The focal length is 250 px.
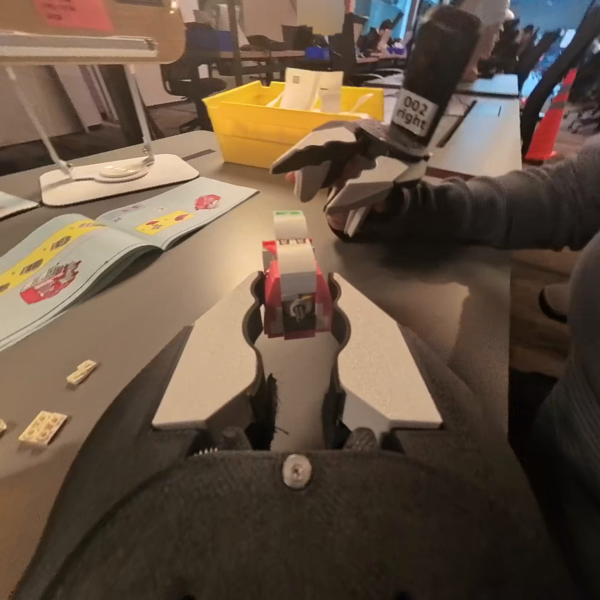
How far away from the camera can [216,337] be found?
3.46 inches

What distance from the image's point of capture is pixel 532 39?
9.387ft

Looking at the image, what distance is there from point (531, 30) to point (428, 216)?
4.898 m

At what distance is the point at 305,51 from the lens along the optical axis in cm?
243.1

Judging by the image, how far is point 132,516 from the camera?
4.4 cm

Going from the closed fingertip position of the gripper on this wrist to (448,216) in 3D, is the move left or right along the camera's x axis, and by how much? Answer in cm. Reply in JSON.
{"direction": "right", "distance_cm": 17.2}

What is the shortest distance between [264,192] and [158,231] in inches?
7.08

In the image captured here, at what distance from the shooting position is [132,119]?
2.368 m

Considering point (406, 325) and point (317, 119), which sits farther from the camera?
point (317, 119)

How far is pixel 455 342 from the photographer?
21.1 centimetres

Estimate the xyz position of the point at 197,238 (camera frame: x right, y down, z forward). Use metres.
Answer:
(-0.126, -0.076, 0.312)

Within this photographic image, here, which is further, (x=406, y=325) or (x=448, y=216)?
(x=448, y=216)

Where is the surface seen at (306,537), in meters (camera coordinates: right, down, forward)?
(0.001, 0.040, 0.042)

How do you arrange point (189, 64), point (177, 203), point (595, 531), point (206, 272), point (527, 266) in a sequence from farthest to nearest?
point (189, 64) > point (527, 266) > point (177, 203) > point (206, 272) > point (595, 531)

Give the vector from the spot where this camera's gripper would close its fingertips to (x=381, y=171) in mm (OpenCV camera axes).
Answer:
(64, -87, 47)

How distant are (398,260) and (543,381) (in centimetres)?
24.4

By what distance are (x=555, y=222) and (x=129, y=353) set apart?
44.8 centimetres

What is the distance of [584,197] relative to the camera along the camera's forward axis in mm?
268

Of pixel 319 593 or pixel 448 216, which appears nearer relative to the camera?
pixel 319 593

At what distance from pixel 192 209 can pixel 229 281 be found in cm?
17.3

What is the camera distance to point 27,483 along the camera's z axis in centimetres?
13.6

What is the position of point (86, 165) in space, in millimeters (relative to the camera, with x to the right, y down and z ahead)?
(-395, -249, 467)

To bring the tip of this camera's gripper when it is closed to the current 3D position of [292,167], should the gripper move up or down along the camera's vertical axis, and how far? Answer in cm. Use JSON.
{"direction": "up", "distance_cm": 8.8}

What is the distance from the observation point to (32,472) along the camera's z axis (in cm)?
14.0

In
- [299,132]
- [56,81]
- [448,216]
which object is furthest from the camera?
[56,81]

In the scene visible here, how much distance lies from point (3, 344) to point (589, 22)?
7.921 feet

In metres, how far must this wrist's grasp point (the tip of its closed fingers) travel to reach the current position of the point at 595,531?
0.238
